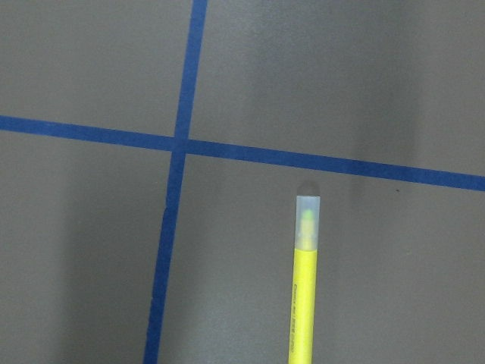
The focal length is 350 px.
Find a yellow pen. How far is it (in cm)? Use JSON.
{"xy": [307, 204], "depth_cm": 23.6}
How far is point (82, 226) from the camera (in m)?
0.249
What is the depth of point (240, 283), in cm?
24.7
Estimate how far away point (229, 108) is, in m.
0.243
